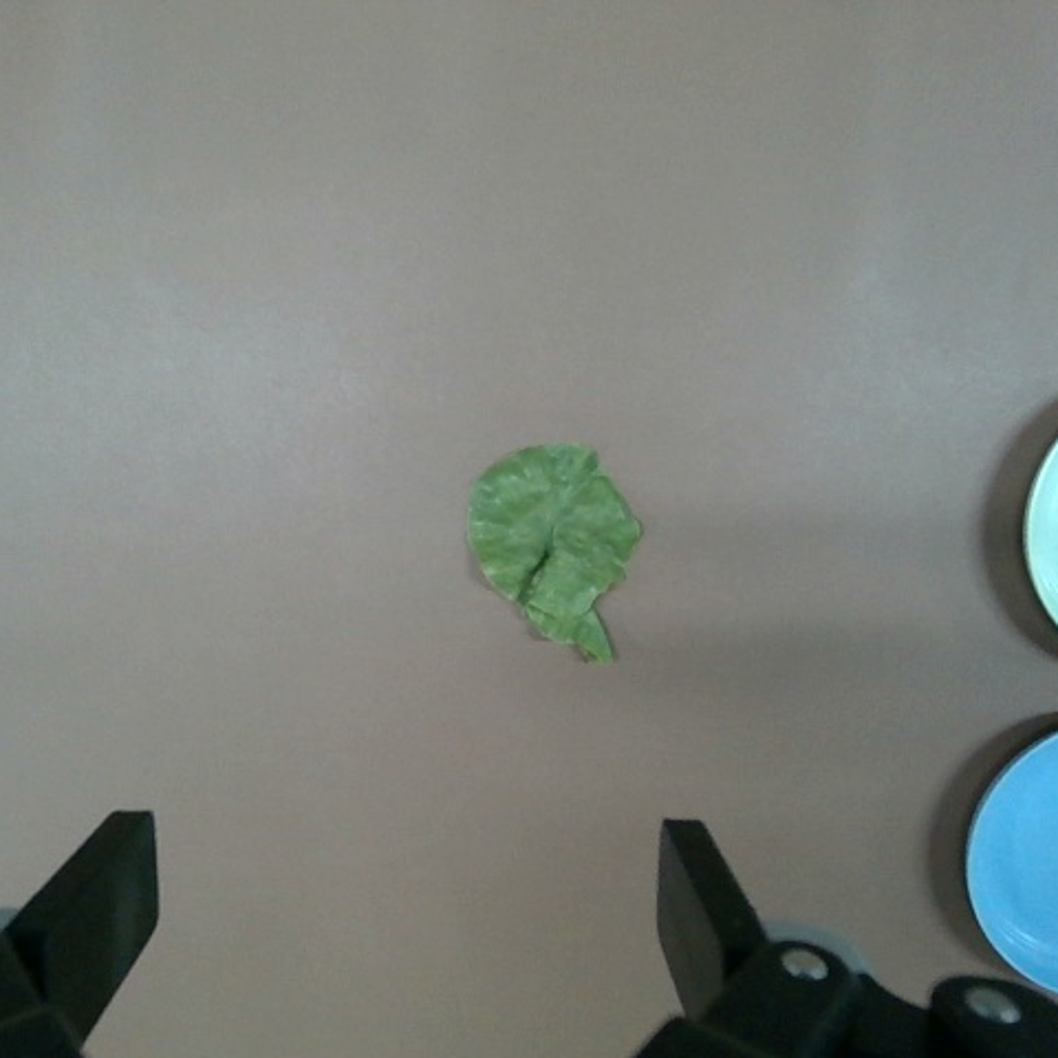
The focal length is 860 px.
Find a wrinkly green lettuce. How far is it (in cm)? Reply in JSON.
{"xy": [552, 530], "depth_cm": 56.4}
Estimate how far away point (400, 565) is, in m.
0.57
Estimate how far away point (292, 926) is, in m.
0.60
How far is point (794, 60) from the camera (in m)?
0.54
